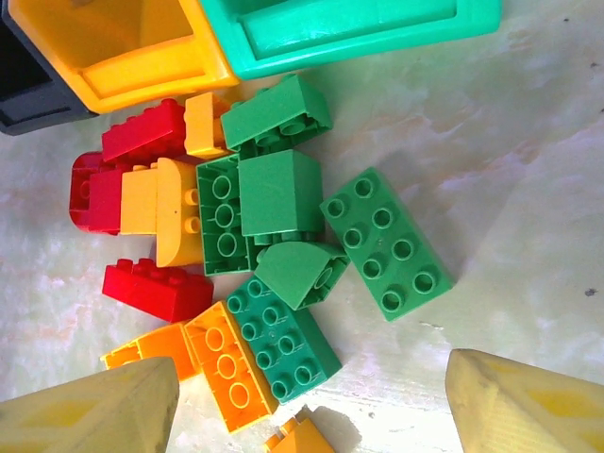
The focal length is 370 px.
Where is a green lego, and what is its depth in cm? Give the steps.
Position in the image: (391, 252)
Endpoints: (349, 182), (422, 304)
Apparent size = √((422 − 349)² + (304 − 182)²) = 142 px
Real size ≈ 6.2 cm
Distance from the camera = focal length × real size / apparent size = 370 × 6.2 / 142 = 16.2 cm
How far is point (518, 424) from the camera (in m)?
0.06
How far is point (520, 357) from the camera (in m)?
0.15
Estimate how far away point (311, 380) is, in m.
0.17
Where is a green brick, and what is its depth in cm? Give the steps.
Position in the image: (286, 113)
Endpoints: (225, 141), (322, 96)
Apparent size = √((322 − 225)² + (141 − 96)²) = 107 px
Real size ≈ 5.5 cm
Distance from the camera = focal length × real size / apparent size = 370 × 5.5 / 107 = 19.0 cm
